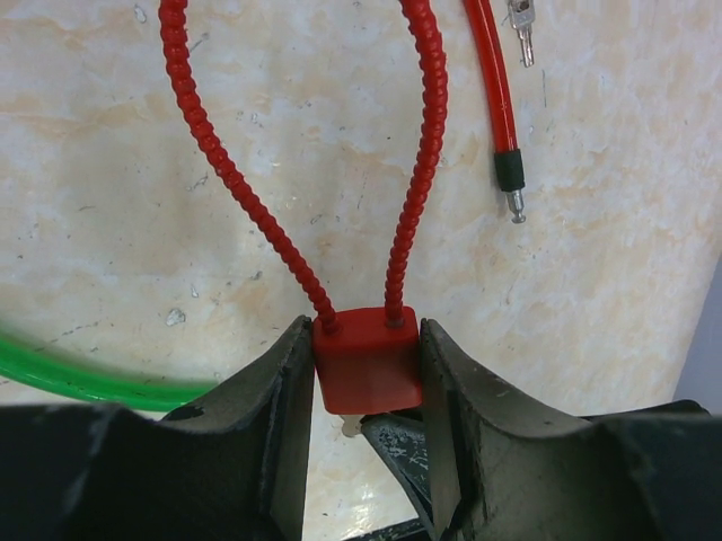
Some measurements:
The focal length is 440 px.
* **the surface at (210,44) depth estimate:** 18.8 centimeters
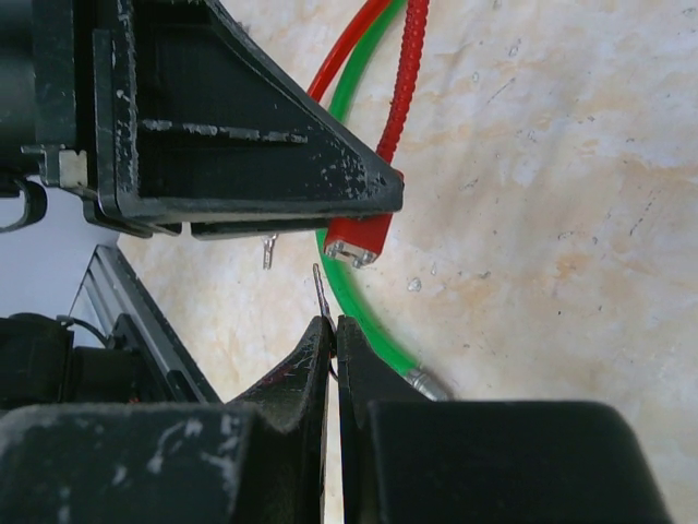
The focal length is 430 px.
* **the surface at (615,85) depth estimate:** 19.8 centimeters
